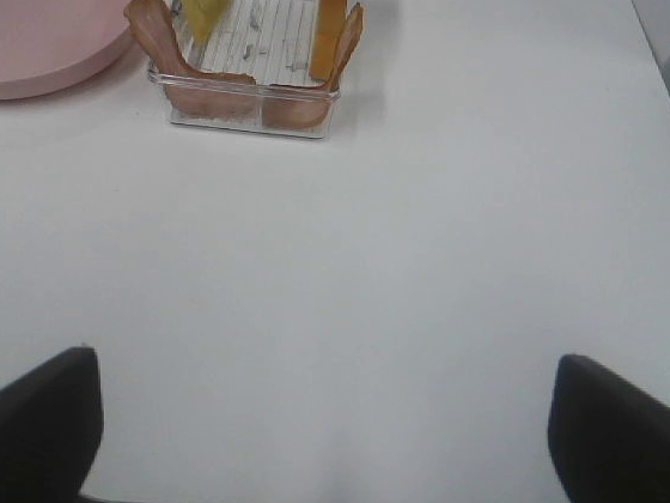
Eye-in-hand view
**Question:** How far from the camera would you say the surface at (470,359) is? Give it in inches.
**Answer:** 14.0 in

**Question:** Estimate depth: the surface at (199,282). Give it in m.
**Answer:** 0.368 m

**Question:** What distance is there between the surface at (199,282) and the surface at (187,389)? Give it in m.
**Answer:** 0.068 m

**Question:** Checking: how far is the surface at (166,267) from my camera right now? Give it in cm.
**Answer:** 37.1 cm

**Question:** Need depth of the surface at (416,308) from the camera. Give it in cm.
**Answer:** 37.1 cm

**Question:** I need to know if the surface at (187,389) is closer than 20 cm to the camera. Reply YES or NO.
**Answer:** NO

